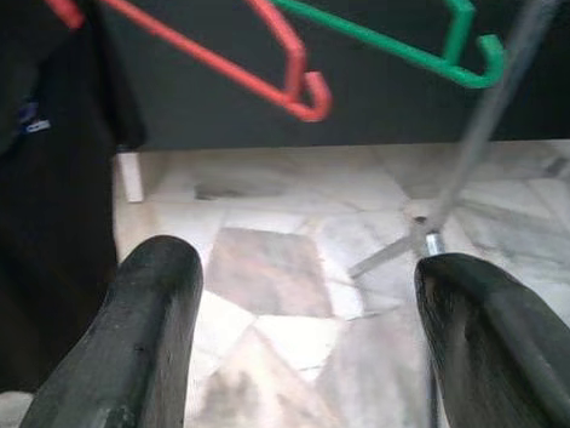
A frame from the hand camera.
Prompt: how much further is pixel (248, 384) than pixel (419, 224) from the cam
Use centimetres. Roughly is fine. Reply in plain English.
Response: The range offset of pixel (248, 384) beyond pixel (419, 224) is 12 centimeters.

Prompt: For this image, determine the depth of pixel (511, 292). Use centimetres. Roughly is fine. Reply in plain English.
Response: Looking through the camera, pixel (511, 292) is about 8 centimeters away.

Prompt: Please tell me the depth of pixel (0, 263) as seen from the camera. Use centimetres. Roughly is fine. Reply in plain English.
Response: The depth of pixel (0, 263) is 53 centimeters.

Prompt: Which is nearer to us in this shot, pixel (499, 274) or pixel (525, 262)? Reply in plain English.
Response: In this photo, of pixel (499, 274) and pixel (525, 262), the one closer to the camera is pixel (499, 274).

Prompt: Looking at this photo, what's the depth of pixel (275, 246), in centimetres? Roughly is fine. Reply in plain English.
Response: In this image, the depth of pixel (275, 246) is roughly 115 centimeters.

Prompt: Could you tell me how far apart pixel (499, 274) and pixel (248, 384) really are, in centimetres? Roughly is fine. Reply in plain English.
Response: The real-world distance between pixel (499, 274) and pixel (248, 384) is approximately 86 centimeters.

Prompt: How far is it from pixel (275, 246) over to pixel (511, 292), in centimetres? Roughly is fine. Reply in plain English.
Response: Pixel (275, 246) and pixel (511, 292) are 107 centimeters apart.

